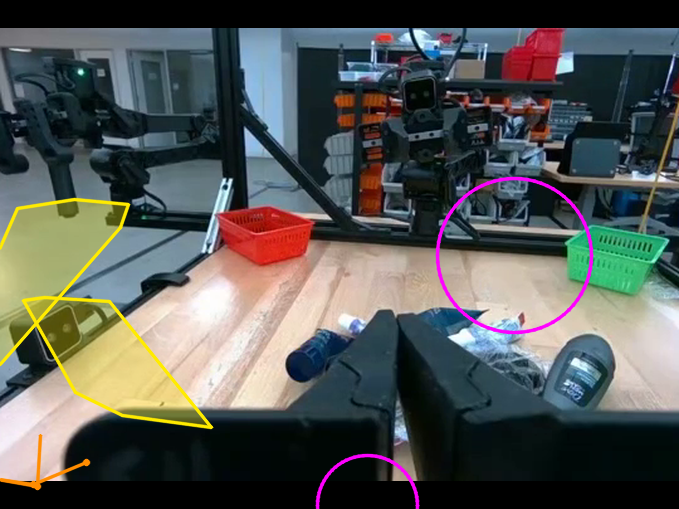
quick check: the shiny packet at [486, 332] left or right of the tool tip Right
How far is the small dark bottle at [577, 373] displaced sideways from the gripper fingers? 7 in right
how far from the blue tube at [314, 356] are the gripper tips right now 10 in
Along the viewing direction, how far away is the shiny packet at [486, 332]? 17 in
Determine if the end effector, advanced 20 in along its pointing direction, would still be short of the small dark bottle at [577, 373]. No
